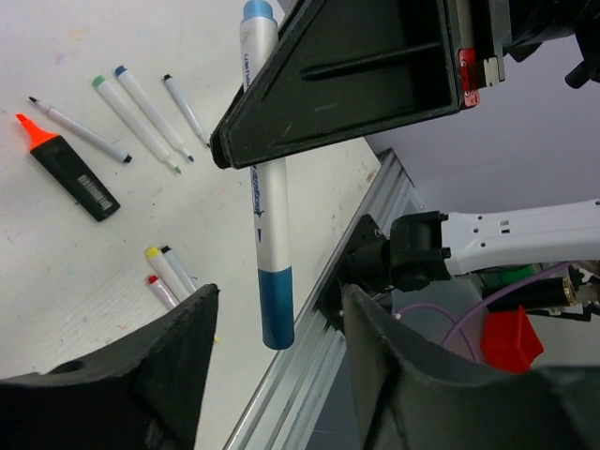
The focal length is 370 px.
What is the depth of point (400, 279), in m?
0.445
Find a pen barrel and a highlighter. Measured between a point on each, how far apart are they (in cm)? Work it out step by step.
Pen barrel: at (126, 79), depth: about 35.7 cm
Highlighter: at (52, 152), depth: about 28.5 cm
Difference across the image: about 9.0 cm
Depth difference = 35.7 - 28.5 = 7.2 cm
Straight-line distance = sqrt(difference across the image^2 + depth difference^2) = sqrt(9.0^2 + 7.2^2) = 11.5 cm
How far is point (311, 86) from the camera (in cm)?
11.3
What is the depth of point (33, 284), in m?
0.268
